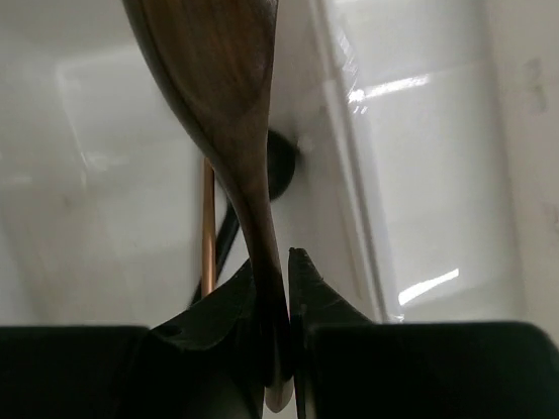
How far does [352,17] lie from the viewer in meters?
0.232

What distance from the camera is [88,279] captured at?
20.2 cm

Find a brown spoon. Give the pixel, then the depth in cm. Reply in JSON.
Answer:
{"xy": [210, 66], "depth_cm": 8.6}

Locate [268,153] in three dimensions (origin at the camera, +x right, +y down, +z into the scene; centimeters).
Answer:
(-0.6, -3.1, 22.2)

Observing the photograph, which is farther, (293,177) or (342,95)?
(293,177)

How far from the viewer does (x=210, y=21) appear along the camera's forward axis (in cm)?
8.3

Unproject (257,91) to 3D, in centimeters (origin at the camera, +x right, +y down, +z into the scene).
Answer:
(-0.5, -2.8, 9.3)

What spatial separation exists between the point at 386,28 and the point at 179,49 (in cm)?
19.2

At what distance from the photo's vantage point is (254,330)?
0.085 meters

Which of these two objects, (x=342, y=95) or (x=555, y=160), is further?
(x=555, y=160)

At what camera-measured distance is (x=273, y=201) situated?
0.798ft

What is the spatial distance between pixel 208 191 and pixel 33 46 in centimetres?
11.0

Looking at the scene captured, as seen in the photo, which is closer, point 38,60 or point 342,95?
point 342,95

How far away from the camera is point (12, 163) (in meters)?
0.164

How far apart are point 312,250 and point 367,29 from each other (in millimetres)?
138

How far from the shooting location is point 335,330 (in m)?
0.034

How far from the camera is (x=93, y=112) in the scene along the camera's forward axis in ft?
0.743

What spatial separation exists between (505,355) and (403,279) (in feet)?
0.789
